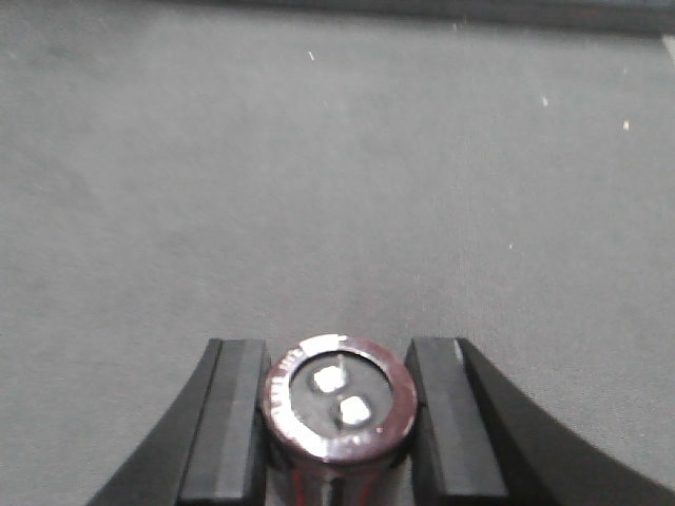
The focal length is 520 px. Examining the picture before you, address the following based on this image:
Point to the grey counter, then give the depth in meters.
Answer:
(317, 158), 0.589 meters

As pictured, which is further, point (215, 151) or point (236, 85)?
point (236, 85)

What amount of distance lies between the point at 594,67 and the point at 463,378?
0.755 metres

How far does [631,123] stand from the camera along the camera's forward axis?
64.6cm

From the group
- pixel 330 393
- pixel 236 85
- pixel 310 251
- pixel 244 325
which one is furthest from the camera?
pixel 236 85

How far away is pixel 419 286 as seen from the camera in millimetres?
481

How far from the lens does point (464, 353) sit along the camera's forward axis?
10.3cm

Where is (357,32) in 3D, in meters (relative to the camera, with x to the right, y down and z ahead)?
(0.031, -0.300, 0.767)

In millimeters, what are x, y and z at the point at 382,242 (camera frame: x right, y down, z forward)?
(46, 8, 512)

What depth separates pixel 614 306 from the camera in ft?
1.551

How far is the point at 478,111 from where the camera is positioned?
2.145 ft

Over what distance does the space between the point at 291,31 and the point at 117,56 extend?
244 millimetres

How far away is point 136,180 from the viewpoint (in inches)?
21.86

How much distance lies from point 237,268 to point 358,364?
40.0 centimetres

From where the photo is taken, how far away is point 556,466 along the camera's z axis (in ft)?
0.229

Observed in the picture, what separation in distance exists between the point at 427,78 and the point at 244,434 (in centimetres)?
67.3

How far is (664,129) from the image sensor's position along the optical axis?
0.641 m

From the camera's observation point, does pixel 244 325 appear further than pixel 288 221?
No
